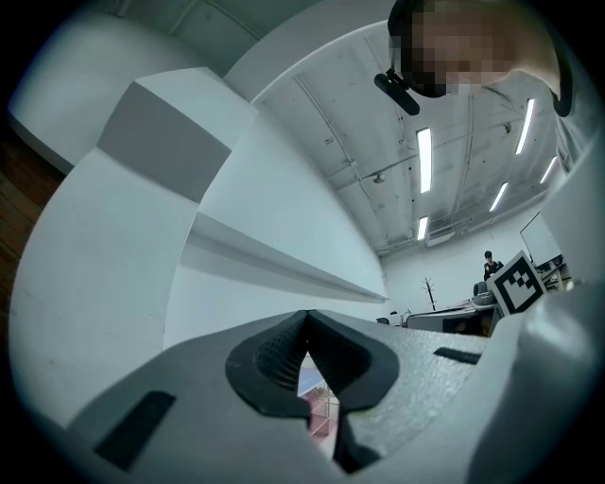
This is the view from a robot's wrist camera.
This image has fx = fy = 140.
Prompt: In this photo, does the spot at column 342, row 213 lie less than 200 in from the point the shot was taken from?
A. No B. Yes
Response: B.

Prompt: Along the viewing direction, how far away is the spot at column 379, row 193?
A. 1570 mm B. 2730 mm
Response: B.

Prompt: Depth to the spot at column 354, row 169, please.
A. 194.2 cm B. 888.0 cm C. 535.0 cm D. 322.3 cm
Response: A.

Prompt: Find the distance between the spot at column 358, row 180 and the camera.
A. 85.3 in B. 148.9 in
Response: A.

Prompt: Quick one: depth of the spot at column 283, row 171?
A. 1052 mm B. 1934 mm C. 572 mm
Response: A.

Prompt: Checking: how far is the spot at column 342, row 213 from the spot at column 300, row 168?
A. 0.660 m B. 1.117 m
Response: B.

